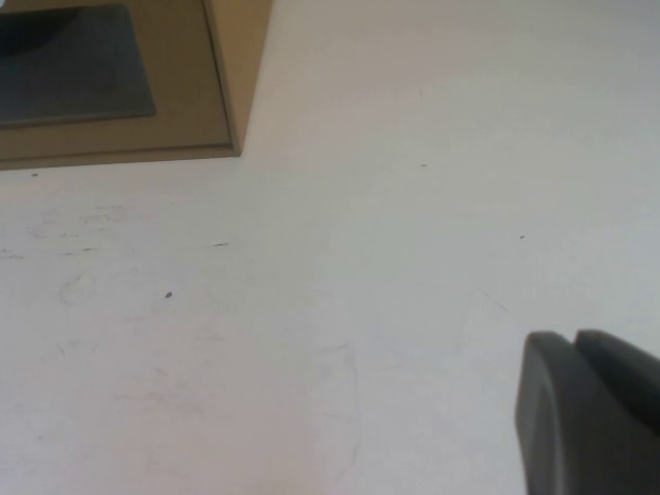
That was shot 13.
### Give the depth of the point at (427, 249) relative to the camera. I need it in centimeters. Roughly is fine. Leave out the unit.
35

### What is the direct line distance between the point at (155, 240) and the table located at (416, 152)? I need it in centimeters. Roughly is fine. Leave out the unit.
18

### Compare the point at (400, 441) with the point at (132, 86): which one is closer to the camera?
point at (400, 441)

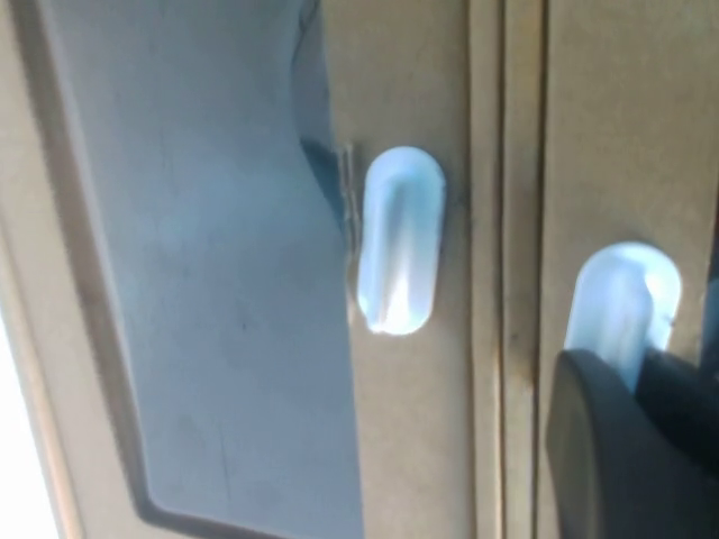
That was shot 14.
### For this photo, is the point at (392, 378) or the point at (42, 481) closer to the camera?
point at (392, 378)

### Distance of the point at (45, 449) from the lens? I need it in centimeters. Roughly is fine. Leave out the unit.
21

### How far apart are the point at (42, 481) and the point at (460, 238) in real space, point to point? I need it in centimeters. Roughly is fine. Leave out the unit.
16

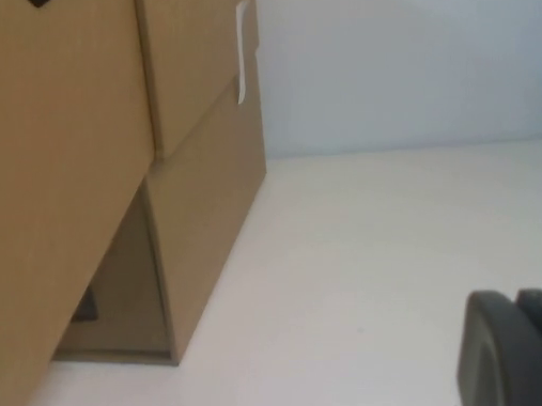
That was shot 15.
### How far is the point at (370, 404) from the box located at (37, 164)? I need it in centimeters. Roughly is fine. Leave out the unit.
23

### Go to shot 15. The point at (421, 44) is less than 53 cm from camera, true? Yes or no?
no

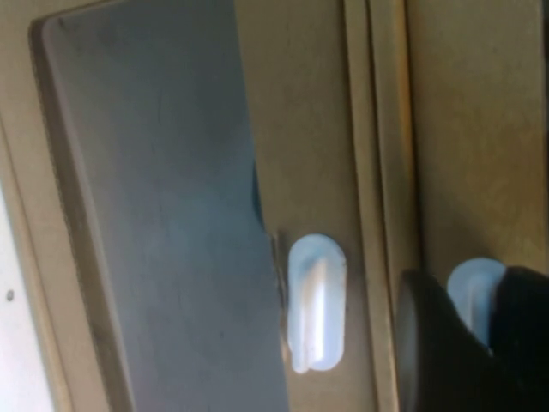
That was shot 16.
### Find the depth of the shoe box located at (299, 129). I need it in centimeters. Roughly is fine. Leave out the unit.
13

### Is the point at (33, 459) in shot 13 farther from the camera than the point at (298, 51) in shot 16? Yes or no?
yes

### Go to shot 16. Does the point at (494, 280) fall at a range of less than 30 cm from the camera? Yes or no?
yes

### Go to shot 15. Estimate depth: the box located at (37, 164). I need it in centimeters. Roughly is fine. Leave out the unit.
25

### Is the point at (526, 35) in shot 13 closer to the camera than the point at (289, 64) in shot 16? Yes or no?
no

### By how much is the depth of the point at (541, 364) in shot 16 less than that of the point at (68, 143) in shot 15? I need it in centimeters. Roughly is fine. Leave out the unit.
18

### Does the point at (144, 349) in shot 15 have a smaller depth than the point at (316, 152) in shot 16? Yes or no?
no

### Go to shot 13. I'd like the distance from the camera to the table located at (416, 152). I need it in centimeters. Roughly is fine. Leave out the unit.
43

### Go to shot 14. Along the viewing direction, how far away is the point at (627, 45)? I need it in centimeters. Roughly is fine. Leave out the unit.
11

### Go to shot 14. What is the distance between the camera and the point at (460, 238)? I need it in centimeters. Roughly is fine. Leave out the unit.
13

